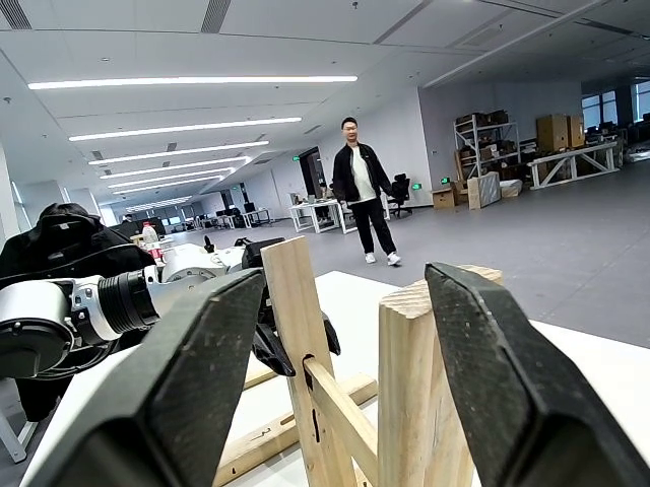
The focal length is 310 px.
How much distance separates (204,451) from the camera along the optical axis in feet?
0.216

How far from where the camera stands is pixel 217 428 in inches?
2.79

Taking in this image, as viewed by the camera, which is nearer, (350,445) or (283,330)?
(350,445)

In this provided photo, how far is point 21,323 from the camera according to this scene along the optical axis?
0.255 meters

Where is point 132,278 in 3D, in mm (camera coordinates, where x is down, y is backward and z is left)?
(20, -313, 207)

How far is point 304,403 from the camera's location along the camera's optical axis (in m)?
0.232

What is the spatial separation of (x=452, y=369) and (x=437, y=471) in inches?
2.85

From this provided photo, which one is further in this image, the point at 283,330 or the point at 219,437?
the point at 283,330

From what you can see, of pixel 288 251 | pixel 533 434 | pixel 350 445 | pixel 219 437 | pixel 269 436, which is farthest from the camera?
pixel 269 436

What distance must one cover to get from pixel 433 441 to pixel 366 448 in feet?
0.140

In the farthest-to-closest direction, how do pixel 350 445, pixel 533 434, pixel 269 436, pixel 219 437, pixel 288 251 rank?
pixel 269 436
pixel 288 251
pixel 350 445
pixel 219 437
pixel 533 434

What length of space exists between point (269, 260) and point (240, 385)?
0.138 m

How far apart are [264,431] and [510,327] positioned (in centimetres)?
35.4

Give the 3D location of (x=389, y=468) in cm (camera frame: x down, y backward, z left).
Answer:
(8.6, -12.6, -2.1)

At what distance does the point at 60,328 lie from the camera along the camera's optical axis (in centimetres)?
27.4

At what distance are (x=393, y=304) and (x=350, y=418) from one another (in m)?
0.092

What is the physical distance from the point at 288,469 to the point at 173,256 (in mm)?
252

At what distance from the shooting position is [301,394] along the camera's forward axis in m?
0.231

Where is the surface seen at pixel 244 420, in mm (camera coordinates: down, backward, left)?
(210, -400, 120)

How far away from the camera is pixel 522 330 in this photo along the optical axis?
0.201 feet

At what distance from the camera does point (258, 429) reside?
1.146 ft

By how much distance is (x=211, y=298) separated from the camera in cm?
7.2

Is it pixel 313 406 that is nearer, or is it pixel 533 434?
pixel 533 434
